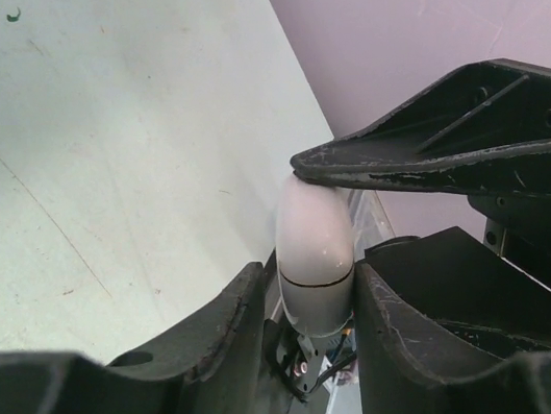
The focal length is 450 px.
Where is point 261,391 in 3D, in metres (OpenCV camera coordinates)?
(-0.011, 0.150, 0.363)

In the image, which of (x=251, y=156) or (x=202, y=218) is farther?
(x=251, y=156)

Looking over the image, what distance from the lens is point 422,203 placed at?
0.714m

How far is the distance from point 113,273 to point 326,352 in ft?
0.856

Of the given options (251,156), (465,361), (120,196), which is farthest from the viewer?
(251,156)

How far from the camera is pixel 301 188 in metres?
0.134

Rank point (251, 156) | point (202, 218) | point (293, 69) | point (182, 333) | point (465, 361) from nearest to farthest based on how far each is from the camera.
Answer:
point (465, 361) < point (182, 333) < point (202, 218) < point (251, 156) < point (293, 69)

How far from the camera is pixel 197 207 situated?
363mm

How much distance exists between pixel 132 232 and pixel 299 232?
207mm

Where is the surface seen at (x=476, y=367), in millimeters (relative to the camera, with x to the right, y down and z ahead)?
(31, 25, 67)

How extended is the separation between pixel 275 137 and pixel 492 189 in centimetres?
39.5

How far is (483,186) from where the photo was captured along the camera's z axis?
118 mm

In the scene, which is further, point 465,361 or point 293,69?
point 293,69

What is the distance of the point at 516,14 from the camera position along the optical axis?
0.534 metres

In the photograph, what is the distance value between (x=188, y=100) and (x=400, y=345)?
34.3 cm

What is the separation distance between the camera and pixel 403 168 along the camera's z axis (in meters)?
0.125

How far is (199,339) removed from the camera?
0.280 ft

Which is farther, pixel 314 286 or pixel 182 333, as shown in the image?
pixel 314 286

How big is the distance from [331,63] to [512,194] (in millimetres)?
565

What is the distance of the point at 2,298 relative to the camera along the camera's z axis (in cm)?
22.7

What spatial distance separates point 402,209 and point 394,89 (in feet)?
0.663

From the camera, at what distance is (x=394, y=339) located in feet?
0.268

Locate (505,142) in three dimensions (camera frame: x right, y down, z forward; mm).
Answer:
(74, -21, 137)
